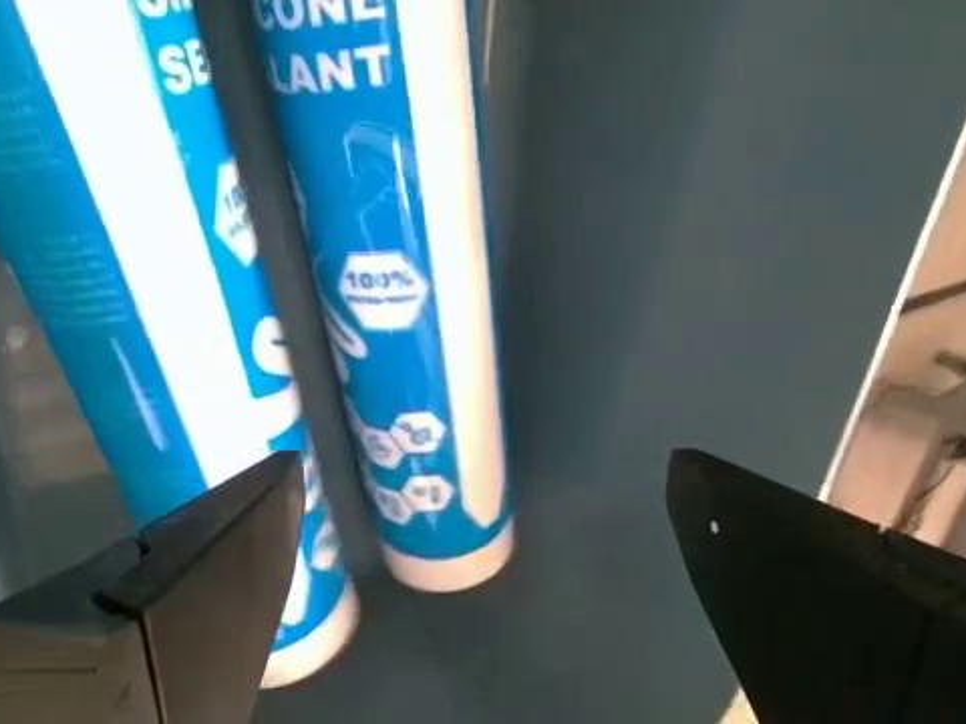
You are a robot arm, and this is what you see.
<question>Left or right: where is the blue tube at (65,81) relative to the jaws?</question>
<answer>left</answer>
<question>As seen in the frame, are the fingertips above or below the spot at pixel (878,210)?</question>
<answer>below</answer>
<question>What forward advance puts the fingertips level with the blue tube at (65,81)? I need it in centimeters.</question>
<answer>1.0 cm</answer>
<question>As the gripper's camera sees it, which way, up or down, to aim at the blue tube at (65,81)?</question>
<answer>up</answer>
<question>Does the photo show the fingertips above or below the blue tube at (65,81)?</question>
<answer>below</answer>
